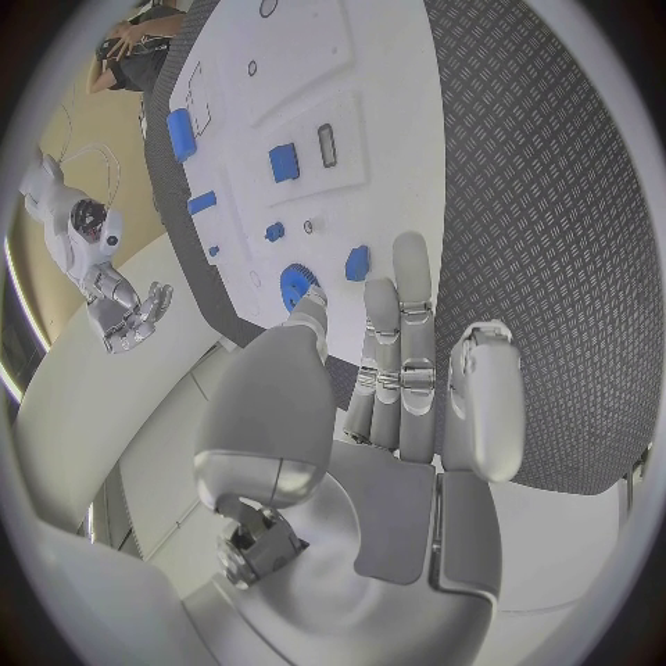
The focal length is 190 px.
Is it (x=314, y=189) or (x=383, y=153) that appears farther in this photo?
(x=314, y=189)

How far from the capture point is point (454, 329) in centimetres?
14.4

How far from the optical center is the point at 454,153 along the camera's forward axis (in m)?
0.080

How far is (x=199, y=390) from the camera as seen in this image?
1.175 meters

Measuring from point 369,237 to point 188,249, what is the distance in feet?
1.610

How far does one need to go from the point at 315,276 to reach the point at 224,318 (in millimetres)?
392

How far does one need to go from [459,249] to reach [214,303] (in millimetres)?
541

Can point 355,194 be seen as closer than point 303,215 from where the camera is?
Yes

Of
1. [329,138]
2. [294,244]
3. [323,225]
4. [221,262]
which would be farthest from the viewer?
[221,262]

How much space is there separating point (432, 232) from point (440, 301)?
48 mm

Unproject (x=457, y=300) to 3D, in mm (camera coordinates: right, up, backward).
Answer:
(95, 23, -130)

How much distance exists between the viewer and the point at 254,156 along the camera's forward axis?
0.465 feet

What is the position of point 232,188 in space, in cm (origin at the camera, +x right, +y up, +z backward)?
(-12.7, 14.5, -18.3)

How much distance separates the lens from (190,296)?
1.229 metres

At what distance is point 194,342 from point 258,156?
166.8 cm

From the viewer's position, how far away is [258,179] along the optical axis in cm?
15.6

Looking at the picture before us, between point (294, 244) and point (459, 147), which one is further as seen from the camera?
point (294, 244)

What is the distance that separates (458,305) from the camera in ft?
0.431

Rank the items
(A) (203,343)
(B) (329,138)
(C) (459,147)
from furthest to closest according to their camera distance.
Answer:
(A) (203,343) > (B) (329,138) > (C) (459,147)

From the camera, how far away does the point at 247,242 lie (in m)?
0.225

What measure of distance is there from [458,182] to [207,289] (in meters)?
0.544

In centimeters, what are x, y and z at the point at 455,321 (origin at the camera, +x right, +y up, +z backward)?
(9.9, 1.0, -14.0)

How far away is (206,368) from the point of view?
1341 millimetres
